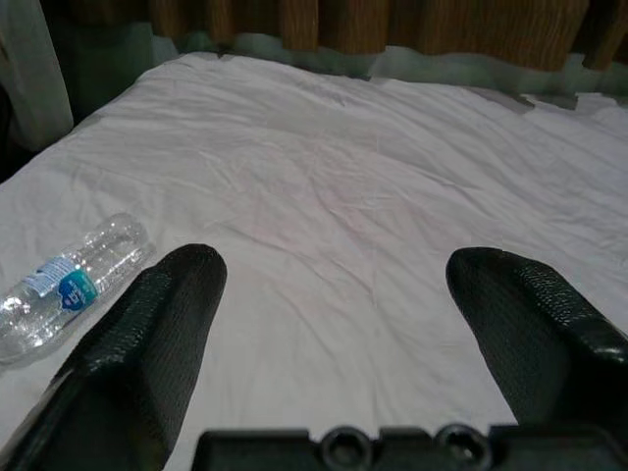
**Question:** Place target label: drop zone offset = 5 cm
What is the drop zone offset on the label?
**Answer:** 5 cm

**Question:** Report the depth value at the bottle near column 64, row 286. A rough figure will do.
**Answer:** Around 369 mm.

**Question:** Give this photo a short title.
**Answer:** Plastic bottle on white sheet

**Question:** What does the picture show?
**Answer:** A black gripper is open over a white sheet with a clear plastic bottle lying to its left.

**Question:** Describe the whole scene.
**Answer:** A wrinkled white sheet covers a broad surface, with a clear plastic bottle lying on its side at the left. Two black gripper fingers reach in from the bottom corners. Brown curtain-like fabric hangs along the top in front of a pale greenish background.

